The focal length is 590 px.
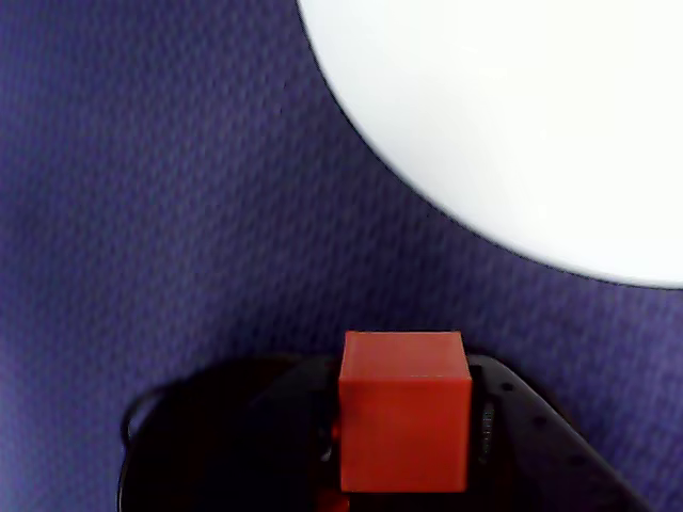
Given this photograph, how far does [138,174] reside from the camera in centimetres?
22.1

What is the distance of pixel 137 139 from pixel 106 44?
0.164 ft

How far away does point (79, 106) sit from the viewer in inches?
8.67

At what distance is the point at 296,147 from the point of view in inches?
8.62

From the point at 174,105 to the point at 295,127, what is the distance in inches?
2.07

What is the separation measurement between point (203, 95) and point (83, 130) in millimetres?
61

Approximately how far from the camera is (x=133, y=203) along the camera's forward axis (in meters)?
0.222

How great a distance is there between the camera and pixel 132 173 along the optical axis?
221 millimetres

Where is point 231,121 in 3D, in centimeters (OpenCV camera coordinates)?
(-6.0, -5.1, 21.7)

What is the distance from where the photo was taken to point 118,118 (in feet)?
0.722

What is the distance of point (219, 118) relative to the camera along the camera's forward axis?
8.55 inches

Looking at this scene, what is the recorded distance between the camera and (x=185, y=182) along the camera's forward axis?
8.68 inches

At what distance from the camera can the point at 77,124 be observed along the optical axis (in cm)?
22.1

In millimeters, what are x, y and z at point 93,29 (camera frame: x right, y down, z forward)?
(-132, -102, 216)

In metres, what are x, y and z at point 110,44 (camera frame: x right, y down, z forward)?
(-0.121, -0.092, 0.217)
